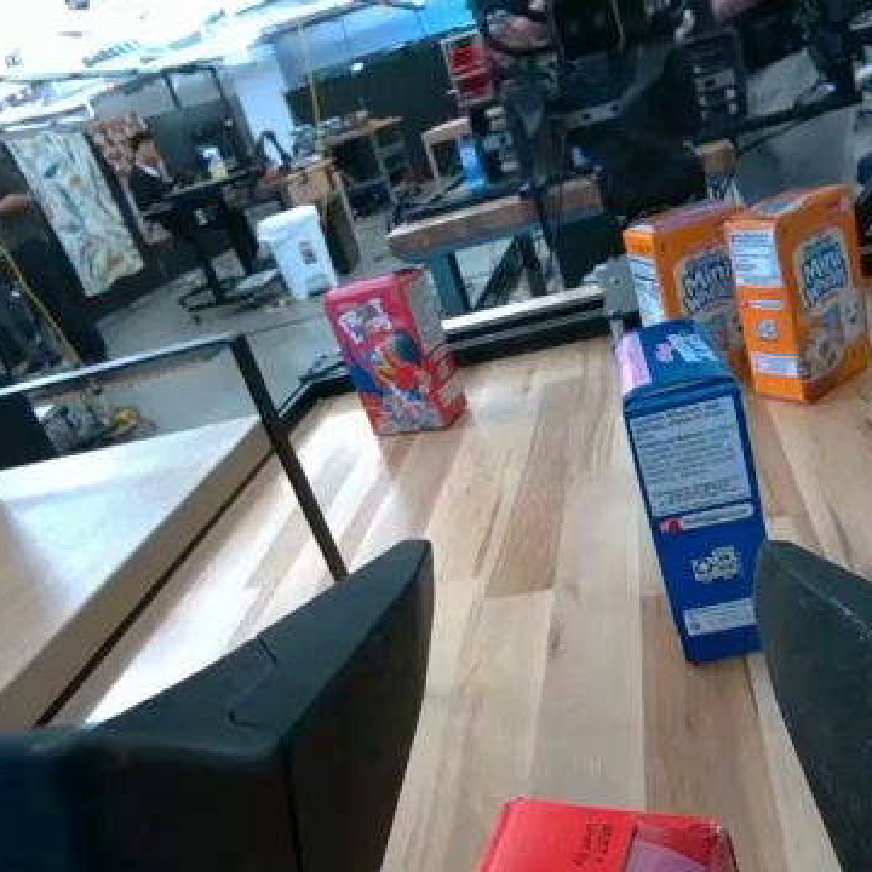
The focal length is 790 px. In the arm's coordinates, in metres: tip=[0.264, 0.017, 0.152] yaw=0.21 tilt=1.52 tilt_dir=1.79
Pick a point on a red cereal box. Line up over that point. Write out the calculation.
Red cereal box: pixel (553, 836)
Going straight down, the gripper lands at: (674, 809)
Gap right in the picture ≈ -0.020 m
Gap up in the picture ≈ -0.003 m
Picture right, in the arm's axes = (cos(yaw), sin(yaw)) = (cos(0.21), sin(0.21)) = (0.978, 0.208)
Picture up, in the arm's axes = (-sin(yaw), cos(yaw)) = (-0.208, 0.978)
Move = gap right × picture right + gap up × picture up = -0.020 × (0.978, 0.208) + (-0.003) × (-0.208, 0.978) = (-0.019, -0.007) m
New position = tip + move = (0.264, 0.017) + (-0.019, -0.007) = (0.245, 0.010) m
Distance to move = √((-0.019)² + (-0.007)²) = 0.02025 m
Lined up before the move (within 0.02 m)? 0.02025 ≥ 0.02, so no
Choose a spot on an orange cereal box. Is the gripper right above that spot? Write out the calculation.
Orange cereal box: pixel (795, 250)
Going straight down, the gripper lands at: (674, 809)
Gap right in the picture ≈ 0.136 m
Gap up in the picture ≈ 0.386 m
Picture right, in the arm's axes = (cos(yaw), sin(yaw)) = (cos(0.21), sin(0.21)) = (0.978, 0.208)
Picture up, in the arm's axes = (-sin(yaw), cos(yaw)) = (-0.208, 0.978)
Move = gap right × picture right + gap up × picture up = 0.136 × (0.978, 0.208) + 0.386 × (-0.208, 0.978) = (0.053, 0.406) m
New position = tip + move = (0.264, 0.017) + (0.053, 0.406) = (0.317, 0.423) m
Distance to move = √(0.053² + 0.406²) = 0.409 m
Lined up (within 0.02 m)? 0.409 ≥ 0.02, so no
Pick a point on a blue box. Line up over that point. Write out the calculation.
Blue box: pixel (686, 427)
Going straight down, the gripper lands at: (674, 809)
Gap right in the picture ≈ 0.029 m
Gap up in the picture ≈ 0.166 m
Picture right, in the arm's axes = (cos(yaw), sin(yaw)) = (cos(0.21), sin(0.21)) = (0.978, 0.208)
Picture up, in the arm's axes = (-sin(yaw), cos(yaw)) = (-0.208, 0.978)
Move = gap right × picture right + gap up × picture up = 0.029 × (0.978, 0.208) + 0.166 × (-0.208, 0.978) = (-0.006, 0.168) m
New position = tip + move = (0.264, 0.017) + (-0.006, 0.168) = (0.258, 0.185) m
Distance to move = √((-0.006)² + 0.168²) = 0.168 m
Lined up before the move (within 0.02 m)? 0.168 ≥ 0.02, so no
